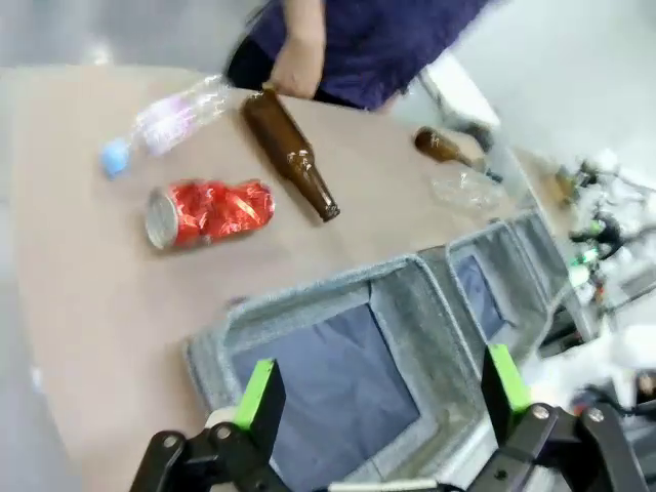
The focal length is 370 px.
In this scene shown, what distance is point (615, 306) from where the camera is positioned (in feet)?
6.754

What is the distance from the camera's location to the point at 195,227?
0.314 meters

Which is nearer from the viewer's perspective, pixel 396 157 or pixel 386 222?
pixel 386 222

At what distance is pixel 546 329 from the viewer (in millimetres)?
608

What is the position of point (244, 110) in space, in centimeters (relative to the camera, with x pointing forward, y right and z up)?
(45.6, -12.2, 20.7)

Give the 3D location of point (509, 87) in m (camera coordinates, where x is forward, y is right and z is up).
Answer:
(3.420, 1.903, 1.935)

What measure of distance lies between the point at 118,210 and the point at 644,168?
416.7 centimetres

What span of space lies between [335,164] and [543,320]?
48.4cm

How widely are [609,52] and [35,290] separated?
14.438 ft

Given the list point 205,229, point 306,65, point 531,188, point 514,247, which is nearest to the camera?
point 205,229

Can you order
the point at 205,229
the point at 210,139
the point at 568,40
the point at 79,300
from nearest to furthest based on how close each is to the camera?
the point at 79,300, the point at 205,229, the point at 210,139, the point at 568,40

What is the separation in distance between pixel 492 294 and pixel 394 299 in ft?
1.040

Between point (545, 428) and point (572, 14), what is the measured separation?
4358 mm

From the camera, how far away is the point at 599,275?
185.8 centimetres

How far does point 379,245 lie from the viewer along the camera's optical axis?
1.783 ft

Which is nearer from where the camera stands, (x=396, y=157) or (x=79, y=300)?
(x=79, y=300)

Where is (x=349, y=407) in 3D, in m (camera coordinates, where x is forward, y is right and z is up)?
(0.383, 0.015, -0.155)

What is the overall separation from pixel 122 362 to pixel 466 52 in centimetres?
418.2

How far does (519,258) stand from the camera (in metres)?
0.651

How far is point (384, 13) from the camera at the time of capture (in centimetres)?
52.5

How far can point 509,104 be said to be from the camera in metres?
3.507

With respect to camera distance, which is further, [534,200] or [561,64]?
[561,64]

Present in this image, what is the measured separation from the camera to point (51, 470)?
0.189 meters
